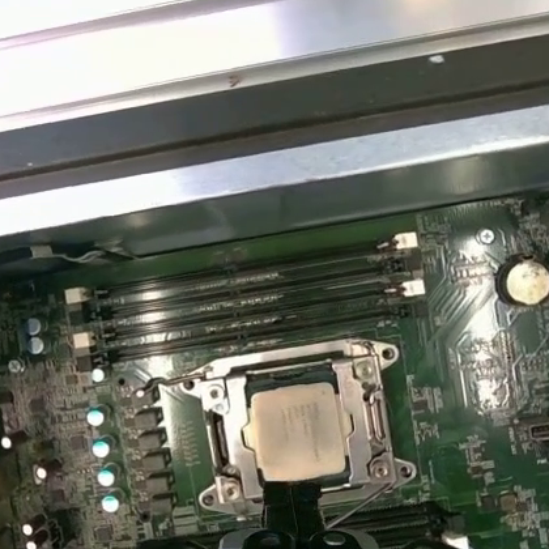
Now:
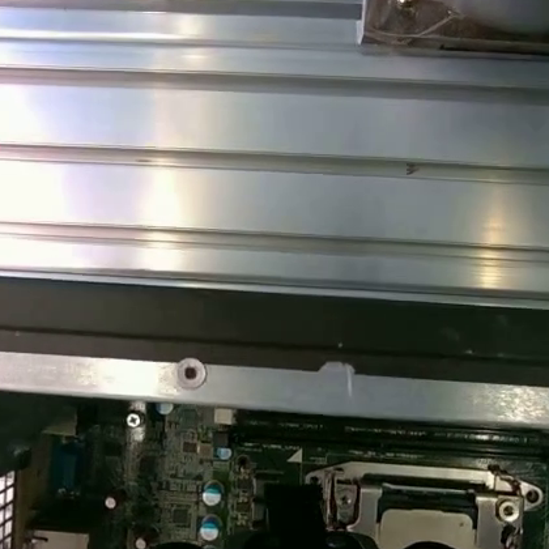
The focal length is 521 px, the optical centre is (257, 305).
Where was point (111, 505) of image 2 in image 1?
[8, 444]
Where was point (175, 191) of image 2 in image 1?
hidden
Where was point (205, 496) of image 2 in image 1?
[90, 418]
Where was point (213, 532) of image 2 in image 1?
[104, 448]
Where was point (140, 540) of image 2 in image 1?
[40, 469]
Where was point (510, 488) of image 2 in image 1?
[365, 350]
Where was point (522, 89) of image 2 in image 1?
out of view
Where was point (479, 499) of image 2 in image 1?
[335, 366]
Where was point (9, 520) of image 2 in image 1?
out of view
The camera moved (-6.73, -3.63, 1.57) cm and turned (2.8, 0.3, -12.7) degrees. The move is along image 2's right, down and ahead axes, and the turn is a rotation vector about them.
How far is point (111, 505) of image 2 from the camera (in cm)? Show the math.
In image 1: (8, 444)
Lens distortion: small
With the camera's turn undone = (8, 444) rotated by (-2.8, -0.3, 12.7) degrees = (-26, 412)
Parallax in x = -26 - 111 = -137 px
Pixels from centre = -26 - 257 = -283 px
Depth = (focal length × move right - pixels from centre × move ahead) / parallax = (521 × (-6.73) - (-283) × 1.57) / (-137) = (-3506.33 - (-444.31)) / (-137) = -3062.02 / (-137) = 22.4 cm
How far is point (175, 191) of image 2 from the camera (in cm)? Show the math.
In image 1: hidden, so can't triangulate
Depth ≈ 26.1 cm
